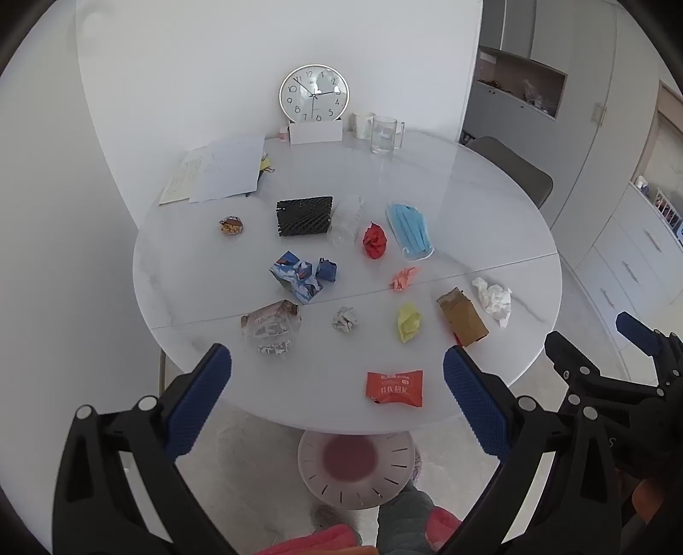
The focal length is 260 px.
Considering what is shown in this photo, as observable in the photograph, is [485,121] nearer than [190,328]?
No

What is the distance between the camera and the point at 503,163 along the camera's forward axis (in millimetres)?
840

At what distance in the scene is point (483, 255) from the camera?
1.737 ft

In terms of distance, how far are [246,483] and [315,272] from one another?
3.132ft

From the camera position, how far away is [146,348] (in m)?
0.986

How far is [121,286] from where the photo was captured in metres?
0.859

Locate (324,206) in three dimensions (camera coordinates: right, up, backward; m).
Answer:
(-0.027, 0.157, -0.561)

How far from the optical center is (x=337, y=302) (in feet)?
1.470

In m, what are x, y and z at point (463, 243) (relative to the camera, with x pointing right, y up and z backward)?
(0.291, 0.079, -0.549)

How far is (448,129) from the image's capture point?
1048 millimetres

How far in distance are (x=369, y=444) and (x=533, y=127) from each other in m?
2.546

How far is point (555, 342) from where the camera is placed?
12.1 cm

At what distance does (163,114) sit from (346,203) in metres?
0.843

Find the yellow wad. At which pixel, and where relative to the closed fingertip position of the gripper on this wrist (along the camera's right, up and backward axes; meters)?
(409,321), offset (0.116, -0.033, -0.273)

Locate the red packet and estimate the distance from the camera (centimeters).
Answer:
(395, 388), 33.0 centimeters

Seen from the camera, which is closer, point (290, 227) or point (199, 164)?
point (290, 227)

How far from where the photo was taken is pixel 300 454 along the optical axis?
1.515 feet

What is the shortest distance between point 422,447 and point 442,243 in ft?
2.837

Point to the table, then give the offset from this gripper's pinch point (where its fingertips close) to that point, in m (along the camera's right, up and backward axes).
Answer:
(491, 205), offset (0.460, 0.253, -0.535)

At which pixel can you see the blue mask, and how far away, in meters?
[410,230], 0.532 meters

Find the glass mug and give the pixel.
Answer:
(384, 134)

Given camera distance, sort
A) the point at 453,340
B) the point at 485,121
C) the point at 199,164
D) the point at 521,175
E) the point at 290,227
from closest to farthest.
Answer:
the point at 453,340
the point at 290,227
the point at 199,164
the point at 521,175
the point at 485,121
